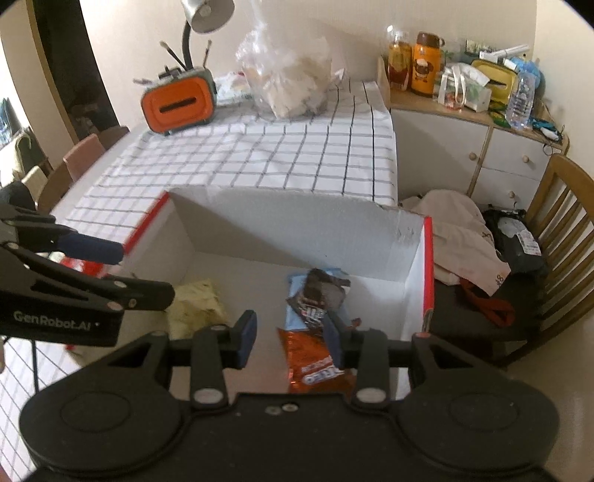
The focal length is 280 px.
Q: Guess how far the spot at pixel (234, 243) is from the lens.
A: 12.9in.
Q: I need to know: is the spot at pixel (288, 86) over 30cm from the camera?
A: Yes.
